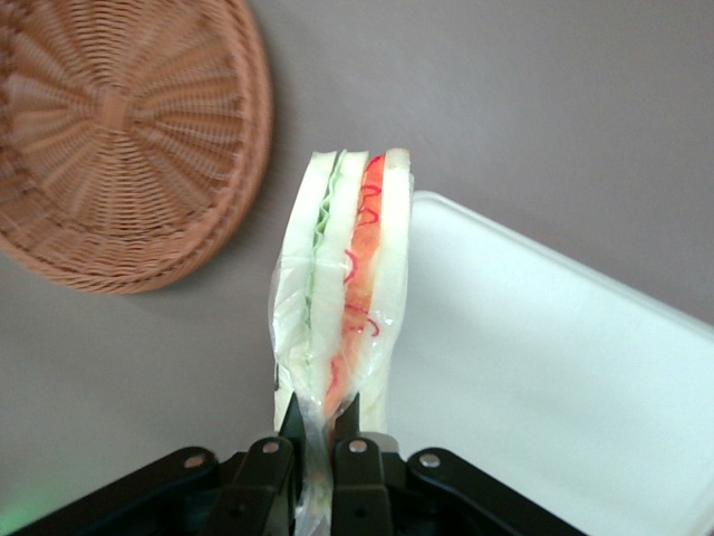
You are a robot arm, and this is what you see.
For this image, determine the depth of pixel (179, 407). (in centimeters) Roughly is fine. 43
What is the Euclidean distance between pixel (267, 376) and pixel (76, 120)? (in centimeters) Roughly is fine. 28
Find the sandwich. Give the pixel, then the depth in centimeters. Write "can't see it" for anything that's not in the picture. (341, 290), 15 centimeters
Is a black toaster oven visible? No.
